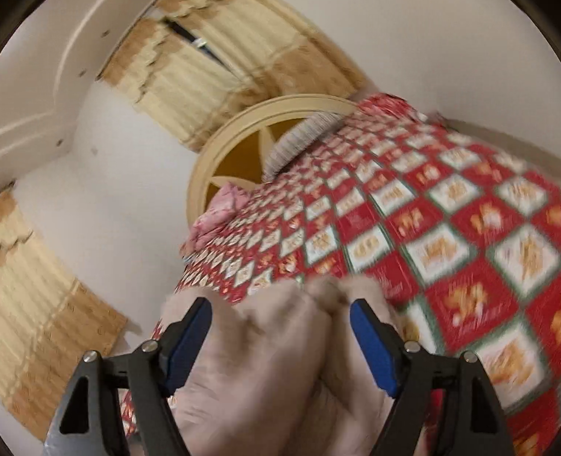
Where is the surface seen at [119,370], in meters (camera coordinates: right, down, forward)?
(-0.058, 0.050, 0.053)

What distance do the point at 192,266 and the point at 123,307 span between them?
955mm

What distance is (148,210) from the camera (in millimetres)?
2060

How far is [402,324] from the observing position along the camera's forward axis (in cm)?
21.6

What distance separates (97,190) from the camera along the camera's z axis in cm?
194.3

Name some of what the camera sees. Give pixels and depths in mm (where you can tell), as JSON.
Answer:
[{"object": "coat", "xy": [269, 377]}, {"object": "cream arched headboard", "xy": [247, 120], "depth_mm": 1547}, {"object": "striped pillow", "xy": [302, 139], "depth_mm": 1255}]

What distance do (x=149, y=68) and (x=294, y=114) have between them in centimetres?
133.5

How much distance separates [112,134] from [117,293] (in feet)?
5.159

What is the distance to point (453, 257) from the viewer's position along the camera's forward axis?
0.219 metres

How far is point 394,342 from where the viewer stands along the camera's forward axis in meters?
0.069

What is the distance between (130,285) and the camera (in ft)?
5.771

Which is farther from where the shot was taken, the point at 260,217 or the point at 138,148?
the point at 138,148

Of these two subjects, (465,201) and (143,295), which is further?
(143,295)

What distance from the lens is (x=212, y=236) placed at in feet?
4.937

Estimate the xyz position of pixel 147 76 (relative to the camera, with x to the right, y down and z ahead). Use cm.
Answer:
(-111.9, -132.6, 135.1)

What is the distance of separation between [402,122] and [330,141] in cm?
47.7

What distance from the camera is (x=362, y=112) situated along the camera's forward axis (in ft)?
4.175

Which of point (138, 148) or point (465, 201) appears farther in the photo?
point (138, 148)
